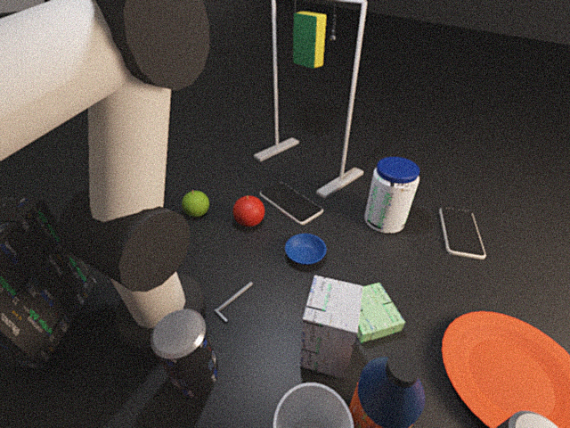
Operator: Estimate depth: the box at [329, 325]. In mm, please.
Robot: 379
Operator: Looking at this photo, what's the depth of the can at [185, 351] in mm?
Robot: 366
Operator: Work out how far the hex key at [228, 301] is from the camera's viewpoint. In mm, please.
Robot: 551
